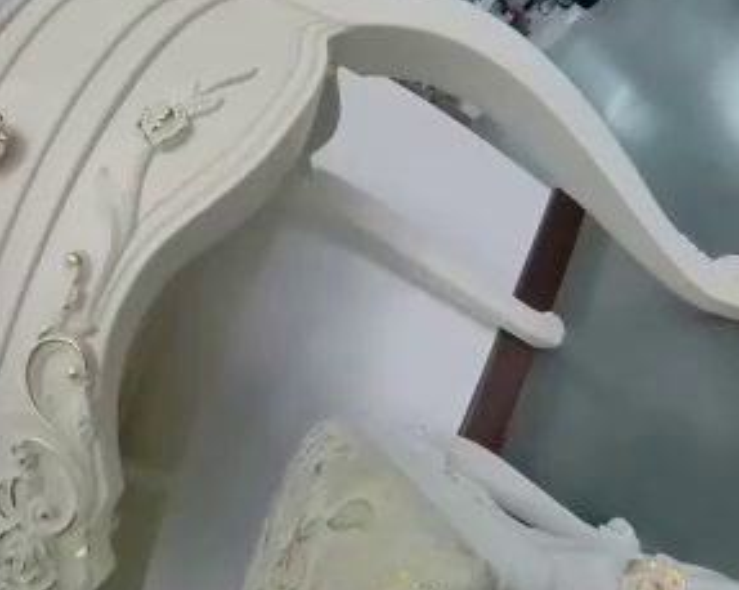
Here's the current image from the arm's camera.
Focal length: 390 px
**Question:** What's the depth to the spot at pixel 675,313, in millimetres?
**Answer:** 546

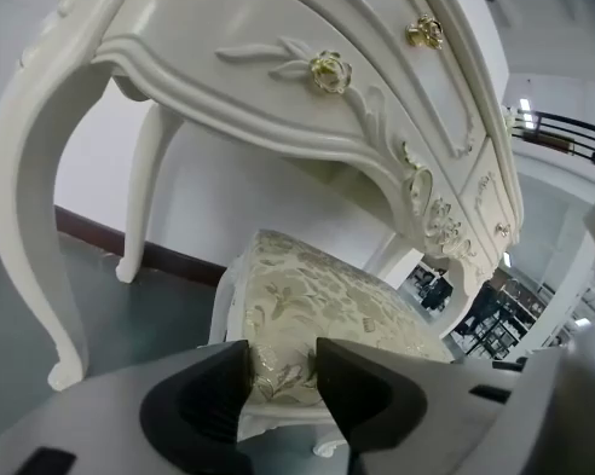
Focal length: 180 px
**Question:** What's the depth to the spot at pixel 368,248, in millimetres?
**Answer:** 826

